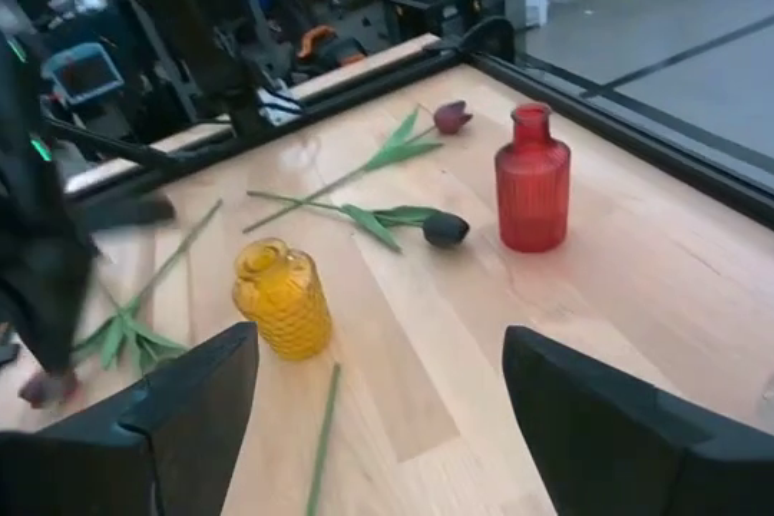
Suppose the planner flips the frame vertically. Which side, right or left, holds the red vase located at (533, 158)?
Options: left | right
right
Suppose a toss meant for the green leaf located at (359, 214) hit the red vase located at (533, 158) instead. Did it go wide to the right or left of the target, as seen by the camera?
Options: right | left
right
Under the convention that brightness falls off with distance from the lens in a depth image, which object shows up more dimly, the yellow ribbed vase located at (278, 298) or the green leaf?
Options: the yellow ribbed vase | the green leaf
the green leaf
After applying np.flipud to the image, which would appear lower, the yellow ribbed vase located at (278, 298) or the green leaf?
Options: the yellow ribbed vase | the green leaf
the green leaf
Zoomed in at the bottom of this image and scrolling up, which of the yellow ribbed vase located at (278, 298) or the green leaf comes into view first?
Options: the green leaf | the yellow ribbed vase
the yellow ribbed vase
